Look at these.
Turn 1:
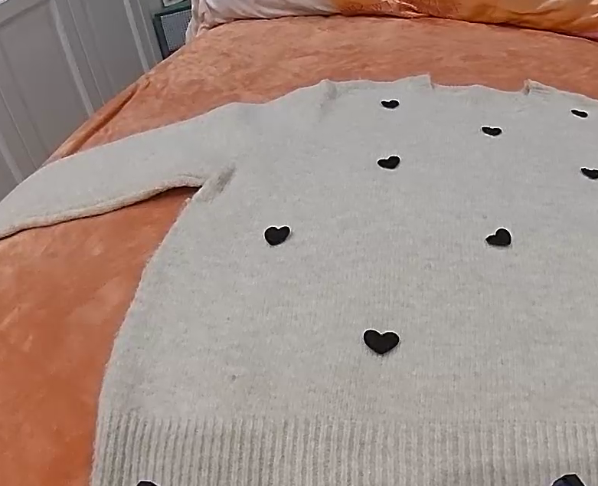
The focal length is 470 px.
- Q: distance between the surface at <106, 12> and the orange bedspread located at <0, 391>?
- 1607 mm
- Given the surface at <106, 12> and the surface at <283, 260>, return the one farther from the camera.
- The surface at <106, 12>
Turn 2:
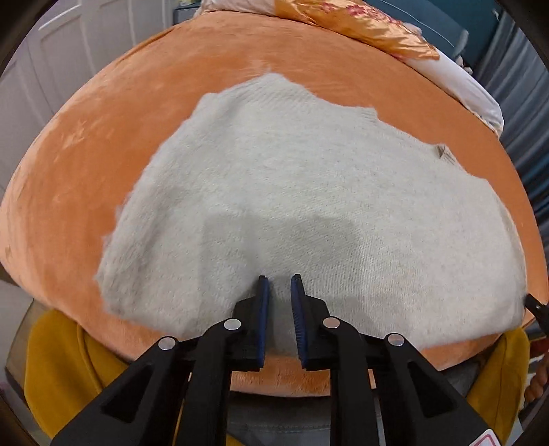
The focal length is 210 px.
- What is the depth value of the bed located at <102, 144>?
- 164 mm
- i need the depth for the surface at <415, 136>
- 264 mm
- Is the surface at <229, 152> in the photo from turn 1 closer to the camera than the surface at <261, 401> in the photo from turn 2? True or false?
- False
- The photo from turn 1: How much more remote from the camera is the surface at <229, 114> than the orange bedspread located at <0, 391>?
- 254 mm
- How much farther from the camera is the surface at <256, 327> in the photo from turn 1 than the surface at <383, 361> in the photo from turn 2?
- 227 mm
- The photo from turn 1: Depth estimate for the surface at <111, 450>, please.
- 224 mm
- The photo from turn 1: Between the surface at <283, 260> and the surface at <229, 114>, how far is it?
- 279 mm
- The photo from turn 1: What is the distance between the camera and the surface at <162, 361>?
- 274 mm
